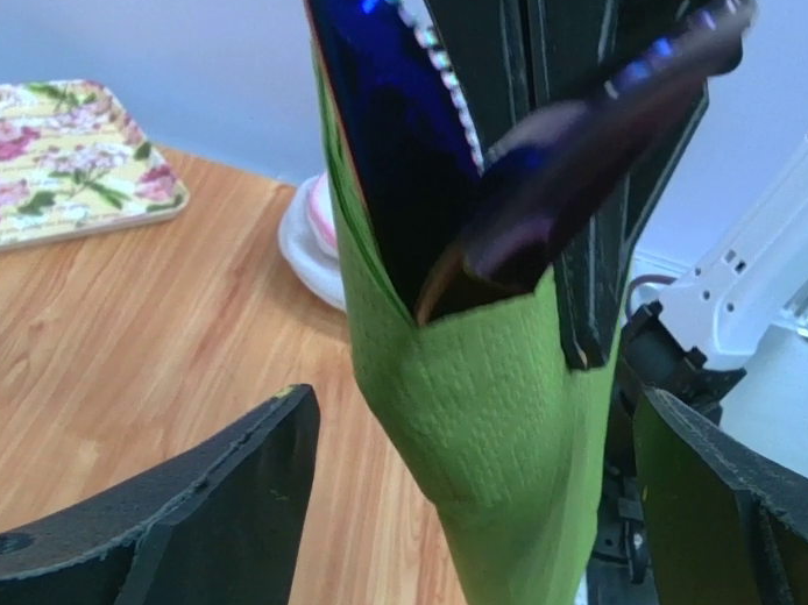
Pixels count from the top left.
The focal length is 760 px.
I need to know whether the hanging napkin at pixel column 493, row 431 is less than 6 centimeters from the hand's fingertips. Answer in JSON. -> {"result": true}
